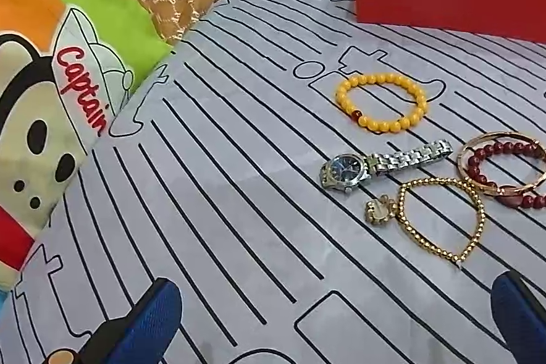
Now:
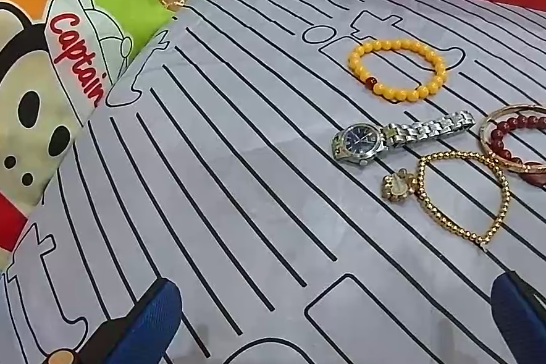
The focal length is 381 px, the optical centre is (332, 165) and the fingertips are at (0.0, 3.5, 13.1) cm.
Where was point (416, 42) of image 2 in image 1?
[399, 76]
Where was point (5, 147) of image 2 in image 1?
[15, 171]
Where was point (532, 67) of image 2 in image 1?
[509, 95]
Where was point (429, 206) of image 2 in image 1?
[408, 228]
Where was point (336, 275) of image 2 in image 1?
[323, 292]
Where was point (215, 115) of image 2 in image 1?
[212, 146]
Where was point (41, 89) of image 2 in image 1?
[48, 118]
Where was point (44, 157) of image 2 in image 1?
[51, 183]
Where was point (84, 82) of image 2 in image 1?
[88, 113]
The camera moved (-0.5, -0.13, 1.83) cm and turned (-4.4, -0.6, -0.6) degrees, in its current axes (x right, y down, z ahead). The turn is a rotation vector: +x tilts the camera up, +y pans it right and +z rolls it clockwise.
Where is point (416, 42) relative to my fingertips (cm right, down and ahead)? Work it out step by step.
Same point in image 1: (399, 76)
Lens distortion: too large to triangulate
Estimated depth ≈ 25.9 cm
Right of the camera ≈ 6.0 cm
Down from the camera ≈ -8.8 cm
Offset = (right, down, depth) − fingertips = (6.0, -8.8, 25.9) − (0.0, 3.5, 13.1) = (6.0, -12.3, 12.8) cm
Between the fingers? no
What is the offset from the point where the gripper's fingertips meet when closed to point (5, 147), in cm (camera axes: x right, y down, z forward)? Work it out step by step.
Same point in image 1: (15, 171)
Lens distortion: too large to triangulate
Estimated depth ≈ 18.4 cm
Right of the camera ≈ -21.8 cm
Down from the camera ≈ -1.2 cm
Offset = (right, down, depth) − fingertips = (-21.8, -1.2, 18.4) − (0.0, 3.5, 13.1) = (-21.8, -4.7, 5.3) cm
Between the fingers? no
